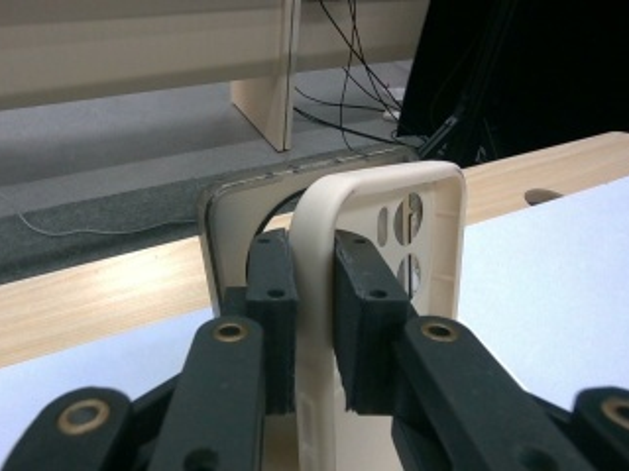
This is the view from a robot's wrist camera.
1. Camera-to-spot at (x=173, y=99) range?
211.8 cm
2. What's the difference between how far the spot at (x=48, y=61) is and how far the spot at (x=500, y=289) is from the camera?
85.3 cm
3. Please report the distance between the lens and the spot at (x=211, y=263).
10.8 cm
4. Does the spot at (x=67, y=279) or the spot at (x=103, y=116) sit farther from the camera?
The spot at (x=103, y=116)
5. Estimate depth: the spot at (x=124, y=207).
140.8 cm
